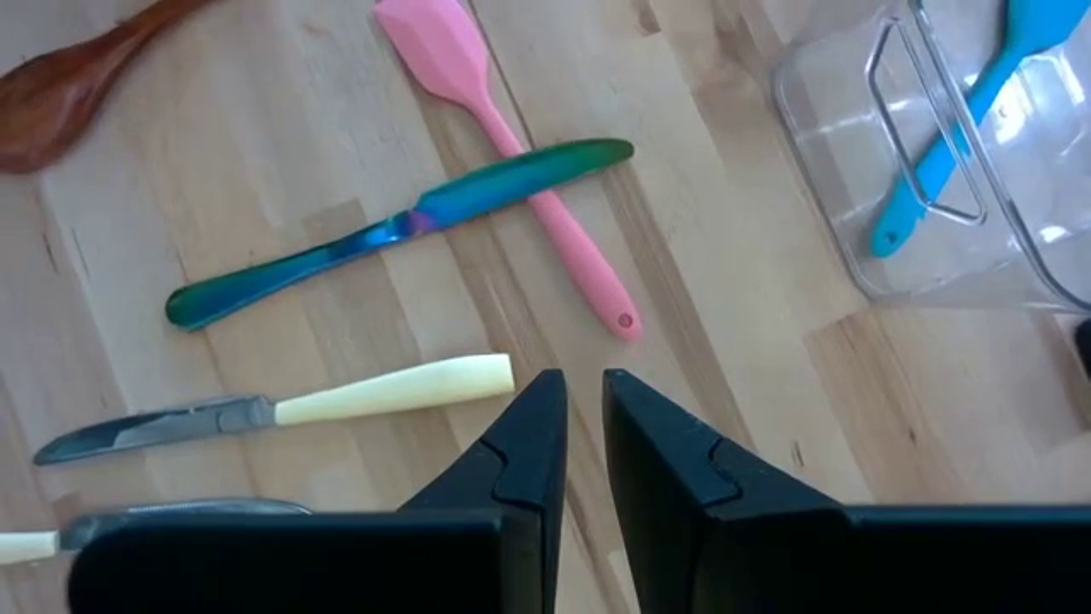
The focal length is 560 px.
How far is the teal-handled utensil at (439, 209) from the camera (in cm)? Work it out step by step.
True size ≈ 22.5 cm
Edge pixels: (167, 317), (616, 140)
Size in the image = sqrt((616 - 167)^2 + (317 - 140)^2) = 483 px
Distance from the camera = focal length * true size / size in the image = 560 * 22.5 / 483 = 26.1 cm
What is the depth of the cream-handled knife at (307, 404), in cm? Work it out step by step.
True size ≈ 21.3 cm
Edge pixels: (41, 449), (510, 371)
Size in the image = sqrt((510 - 41)^2 + (449 - 371)^2) = 475 px
Distance from the camera = focal length * true size / size in the image = 560 * 21.3 / 475 = 25.1 cm
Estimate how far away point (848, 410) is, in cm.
27.4
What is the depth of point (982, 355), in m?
0.28
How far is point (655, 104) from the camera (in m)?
0.28
